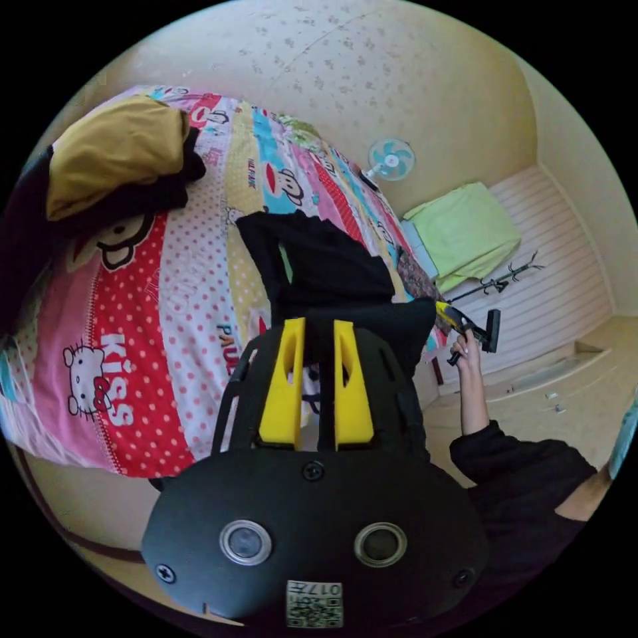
### nearer the camera? the point at (369,215) or the point at (254,297)
Reply in plain English.
The point at (254,297), by the look of it.

### Is the point at (205,441) nearer the camera than the point at (374,202), or is it the reverse? Reply in plain English.
Closer: the point at (205,441)

### The point at (333,185) or the point at (417,193): which one is nearer the camera? Reply in plain English.
The point at (333,185) is closer.

### How far apart, point to point, are the point at (369,215) and the point at (205,441)? Reply in plain English.
It's about 1133 millimetres.

### How far does the camera sit from the point at (258,413)? Reply in plain English.
I'd estimate 67 millimetres.

### need distance the point at (417,193) to the point at (258,413)
Reply in plain English.
Estimated: 2628 millimetres.

